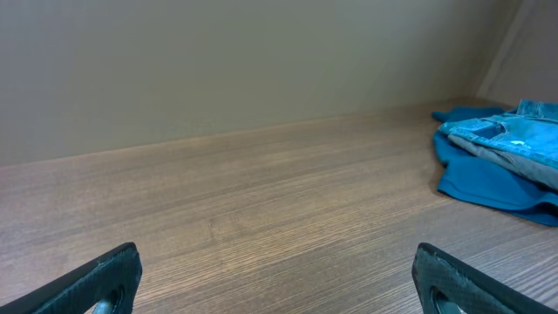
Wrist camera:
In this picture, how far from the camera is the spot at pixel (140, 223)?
14.5 inches.
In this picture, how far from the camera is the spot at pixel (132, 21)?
18.4 inches.
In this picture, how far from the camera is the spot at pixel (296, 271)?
12.1 inches.
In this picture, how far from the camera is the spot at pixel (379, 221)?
14.9 inches.
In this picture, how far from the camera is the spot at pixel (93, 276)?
2.8 inches.
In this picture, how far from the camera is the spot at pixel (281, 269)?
12.1 inches.
